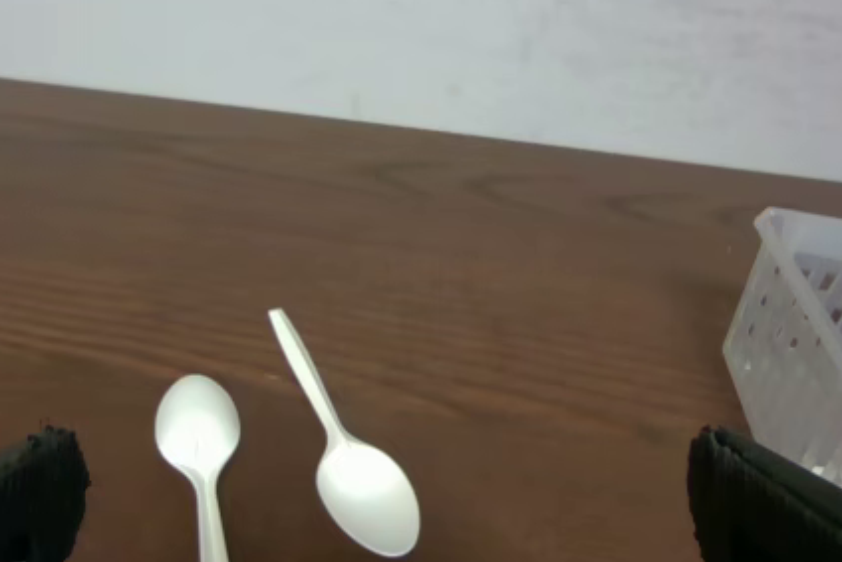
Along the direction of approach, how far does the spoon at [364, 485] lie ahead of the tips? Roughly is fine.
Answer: ~12 cm
